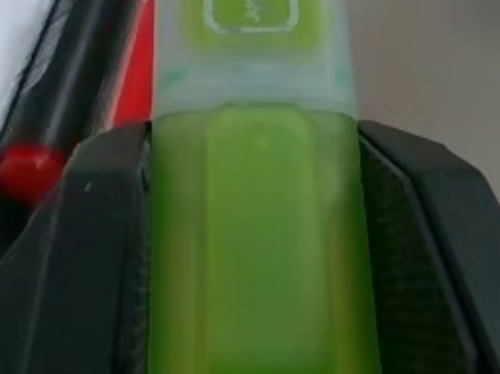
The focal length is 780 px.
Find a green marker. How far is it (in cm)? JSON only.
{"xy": [262, 294], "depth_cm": 8.0}
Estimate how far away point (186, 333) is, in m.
0.08
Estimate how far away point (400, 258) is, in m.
0.07
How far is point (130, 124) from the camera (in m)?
0.10
